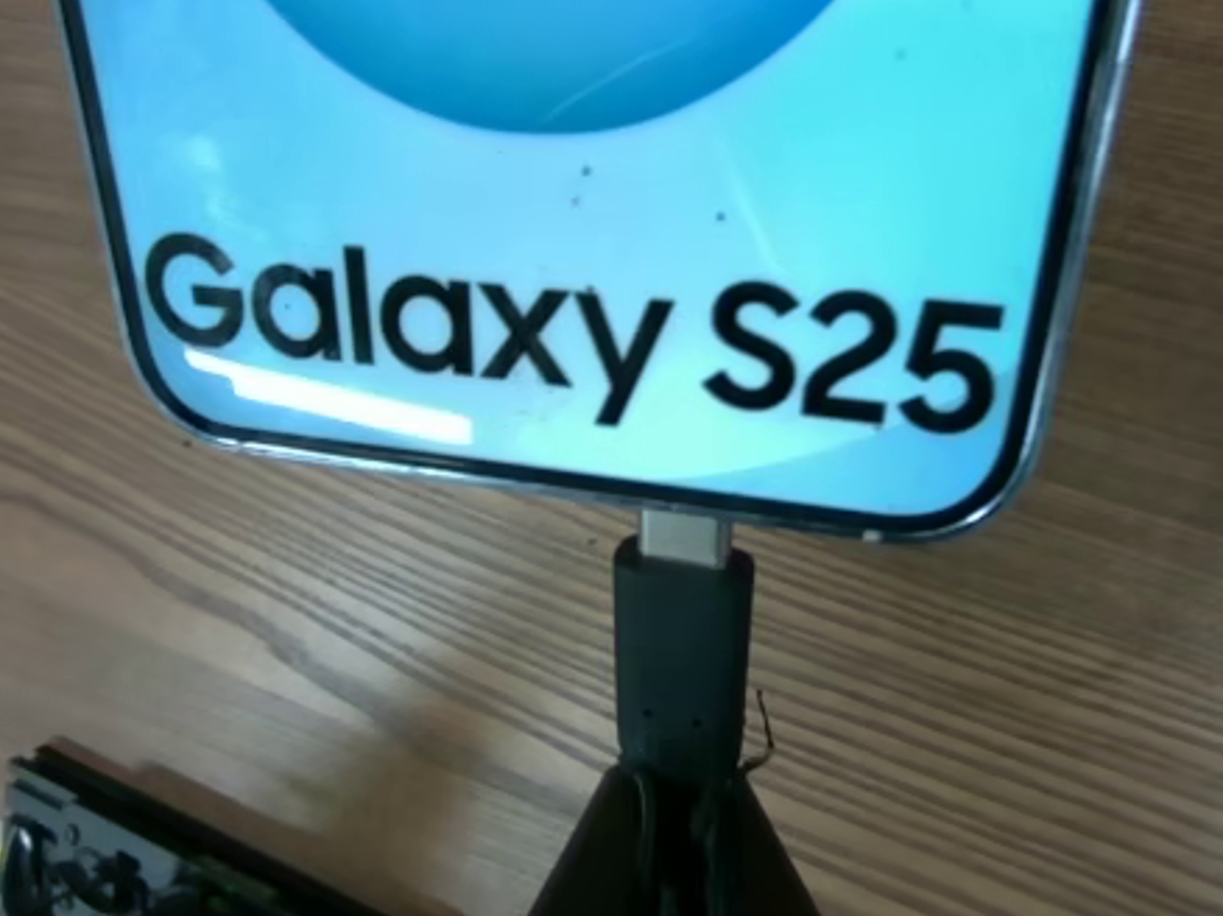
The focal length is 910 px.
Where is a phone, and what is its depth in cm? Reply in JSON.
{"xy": [615, 238], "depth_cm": 5.8}
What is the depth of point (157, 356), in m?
0.07
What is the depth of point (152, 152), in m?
0.06
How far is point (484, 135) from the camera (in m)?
0.06
